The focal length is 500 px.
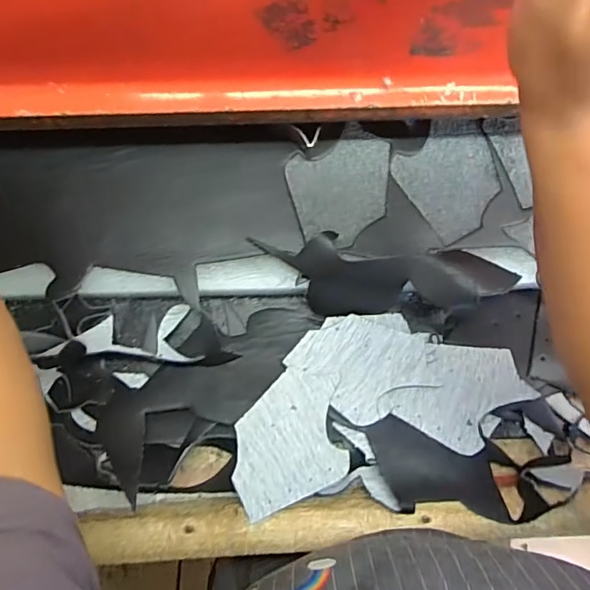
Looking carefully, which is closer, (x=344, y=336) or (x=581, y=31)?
(x=581, y=31)

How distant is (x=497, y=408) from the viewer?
46.8cm

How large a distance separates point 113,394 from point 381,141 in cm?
36.3

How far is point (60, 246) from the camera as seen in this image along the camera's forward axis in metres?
0.47

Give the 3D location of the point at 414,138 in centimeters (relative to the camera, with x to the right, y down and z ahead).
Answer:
(12.1, -15.8, 50.2)

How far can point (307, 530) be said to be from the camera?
423 mm

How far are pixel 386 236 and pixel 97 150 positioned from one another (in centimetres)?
29.3

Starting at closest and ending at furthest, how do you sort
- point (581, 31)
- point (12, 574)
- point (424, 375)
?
point (581, 31)
point (12, 574)
point (424, 375)

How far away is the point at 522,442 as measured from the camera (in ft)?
1.54

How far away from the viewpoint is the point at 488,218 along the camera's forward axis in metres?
0.49

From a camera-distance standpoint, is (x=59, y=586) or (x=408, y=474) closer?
(x=59, y=586)

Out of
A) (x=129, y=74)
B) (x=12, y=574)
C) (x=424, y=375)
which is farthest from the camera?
(x=424, y=375)

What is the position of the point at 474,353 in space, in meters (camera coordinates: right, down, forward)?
(0.174, 0.057, 0.485)

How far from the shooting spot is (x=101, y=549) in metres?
0.41

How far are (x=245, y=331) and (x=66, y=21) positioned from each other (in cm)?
30.5

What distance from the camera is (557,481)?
1.375 ft

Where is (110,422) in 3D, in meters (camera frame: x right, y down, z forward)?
(-0.171, 0.118, 0.462)

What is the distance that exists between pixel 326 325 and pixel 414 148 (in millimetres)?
199

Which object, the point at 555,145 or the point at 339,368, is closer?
the point at 555,145

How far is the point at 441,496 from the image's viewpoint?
0.43 meters

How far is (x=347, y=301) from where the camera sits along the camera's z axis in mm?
486

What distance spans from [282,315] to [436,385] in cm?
16.5

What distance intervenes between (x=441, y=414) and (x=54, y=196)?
1.370ft
